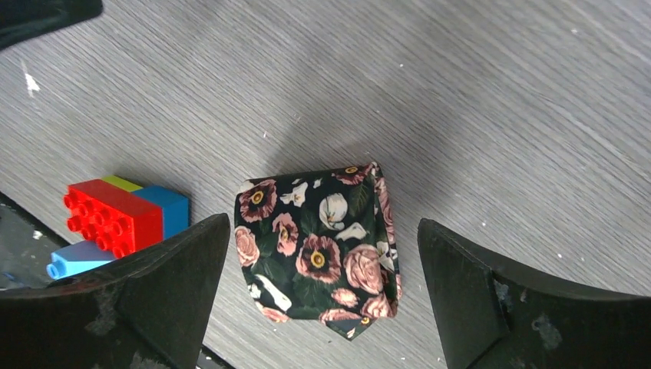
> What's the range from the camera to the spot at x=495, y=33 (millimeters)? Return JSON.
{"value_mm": 158}
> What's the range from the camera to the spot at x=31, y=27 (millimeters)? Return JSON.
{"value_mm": 99}
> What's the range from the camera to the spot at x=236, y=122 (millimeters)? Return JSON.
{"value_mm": 199}
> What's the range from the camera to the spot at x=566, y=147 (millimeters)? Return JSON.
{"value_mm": 167}
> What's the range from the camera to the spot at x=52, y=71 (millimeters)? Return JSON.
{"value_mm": 213}
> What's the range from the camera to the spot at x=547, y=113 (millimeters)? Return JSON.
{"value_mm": 164}
